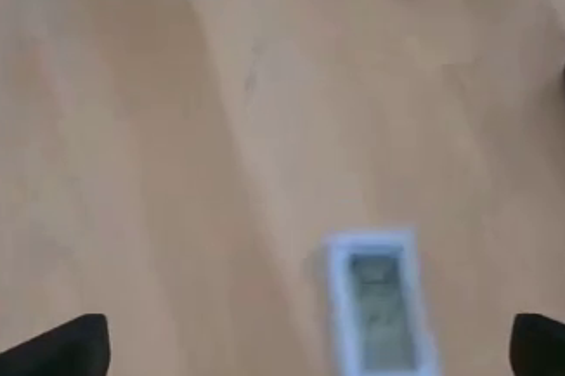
To aim the arm at the small white clock, jog it 4 centimetres to the right and 6 centimetres down.
The forward offset of the small white clock from the gripper's fingertips along the gripper's axis is 8 centimetres.
